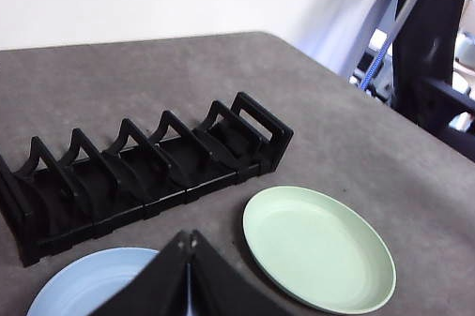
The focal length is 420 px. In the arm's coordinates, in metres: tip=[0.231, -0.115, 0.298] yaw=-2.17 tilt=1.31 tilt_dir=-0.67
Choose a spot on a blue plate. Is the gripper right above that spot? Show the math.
Blue plate: pixel (83, 293)
Going straight down, the gripper lands: below the image
Offset right in the image ≈ -0.043 m
Offset up in the image ≈ 0.173 m
Image right, in the arm's axes = (cos(yaw), sin(yaw)) = (cos(-2.17), sin(-2.17)) = (-0.564, -0.826)
Image up, in the arm's axes = (-sin(yaw), cos(yaw)) = (0.826, -0.564)
Move = offset right · image right + offset up · image up = -0.043 · (-0.564, -0.826) + 0.173 · (0.826, -0.564) = (0.167, -0.062) m
Goal = tip + move = (0.231, -0.115) + (0.167, -0.062) = (0.398, -0.177) m
Length of the move = √(0.167² + (-0.062)²) = 0.178 m
Lined up (within 0.02 m)? 0.178 ≥ 0.02, so no
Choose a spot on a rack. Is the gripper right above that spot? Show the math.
Rack: pixel (133, 173)
Going straight down, the gripper lands: below the image
Offset right in the image ≈ -0.013 m
Offset up in the image ≈ 0.337 m
Image right, in the arm's axes = (cos(yaw), sin(yaw)) = (cos(-2.17), sin(-2.17)) = (-0.564, -0.826)
Image up, in the arm's axes = (-sin(yaw), cos(yaw)) = (0.826, -0.564)
Move = offset right · image right + offset up · image up = -0.013 · (-0.564, -0.826) + 0.337 · (0.826, -0.564) = (0.286, -0.179) m
Goal = tip + move = (0.231, -0.115) + (0.286, -0.179) = (0.517, -0.294) m
Length of the move = √(0.286² + (-0.179)²) = 0.337 m
Lined up (within 0.02 m)? 0.337 ≥ 0.02, so no
